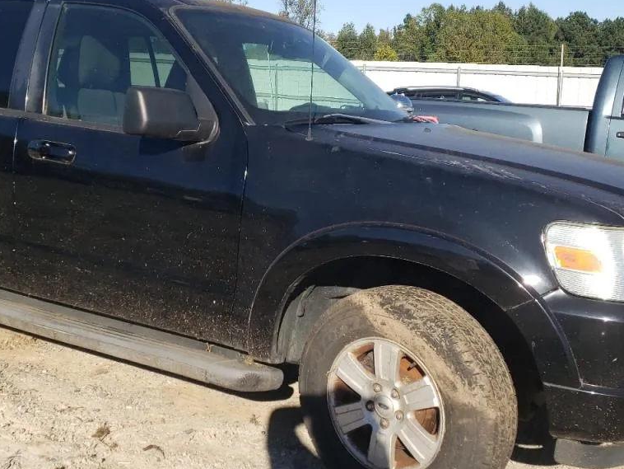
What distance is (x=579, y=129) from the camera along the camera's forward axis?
26.5ft

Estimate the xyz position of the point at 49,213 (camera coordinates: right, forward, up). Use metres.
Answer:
(-1.24, 3.68, 0.10)

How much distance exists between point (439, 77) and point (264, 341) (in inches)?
1109

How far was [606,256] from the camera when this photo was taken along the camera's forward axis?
2723 mm

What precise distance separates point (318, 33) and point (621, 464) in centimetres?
295

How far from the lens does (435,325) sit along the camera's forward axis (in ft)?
9.52

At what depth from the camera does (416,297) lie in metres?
3.03

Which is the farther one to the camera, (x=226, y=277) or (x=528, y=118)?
(x=528, y=118)

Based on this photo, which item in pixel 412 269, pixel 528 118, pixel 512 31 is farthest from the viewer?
pixel 512 31

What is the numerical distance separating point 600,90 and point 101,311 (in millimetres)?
5948

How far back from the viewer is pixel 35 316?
3783mm

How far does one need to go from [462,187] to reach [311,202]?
58 centimetres

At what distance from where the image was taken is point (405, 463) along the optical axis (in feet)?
10.00

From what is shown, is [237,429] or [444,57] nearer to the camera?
[237,429]

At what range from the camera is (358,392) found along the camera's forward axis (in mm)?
3085

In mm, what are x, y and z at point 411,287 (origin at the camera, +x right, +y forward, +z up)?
(383, 3103, -204)

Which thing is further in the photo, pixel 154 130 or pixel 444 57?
pixel 444 57

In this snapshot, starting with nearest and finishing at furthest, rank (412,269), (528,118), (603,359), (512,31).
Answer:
(603,359) < (412,269) < (528,118) < (512,31)

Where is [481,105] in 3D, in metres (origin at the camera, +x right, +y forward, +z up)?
(1.80, 8.55, 1.38)

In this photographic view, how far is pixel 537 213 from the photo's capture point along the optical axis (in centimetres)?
278

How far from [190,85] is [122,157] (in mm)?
442

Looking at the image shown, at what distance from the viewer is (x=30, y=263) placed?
150 inches

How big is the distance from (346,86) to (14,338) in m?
2.56
